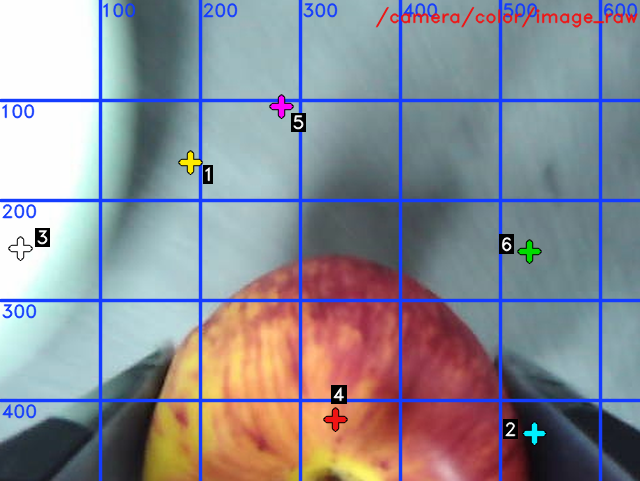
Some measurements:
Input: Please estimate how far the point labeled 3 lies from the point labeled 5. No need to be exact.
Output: Around 8 centimetres
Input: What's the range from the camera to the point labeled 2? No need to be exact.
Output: Around 11 centimetres
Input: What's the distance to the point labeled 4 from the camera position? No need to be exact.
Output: Around 9 centimetres
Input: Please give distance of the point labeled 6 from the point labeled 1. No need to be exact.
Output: Around 10 centimetres
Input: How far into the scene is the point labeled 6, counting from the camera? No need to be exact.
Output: Around 16 centimetres
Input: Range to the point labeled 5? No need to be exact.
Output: Around 17 centimetres
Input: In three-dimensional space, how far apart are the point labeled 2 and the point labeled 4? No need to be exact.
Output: Around 4 centimetres
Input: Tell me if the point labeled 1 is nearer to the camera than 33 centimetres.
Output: Yes
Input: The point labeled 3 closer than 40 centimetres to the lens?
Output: Yes
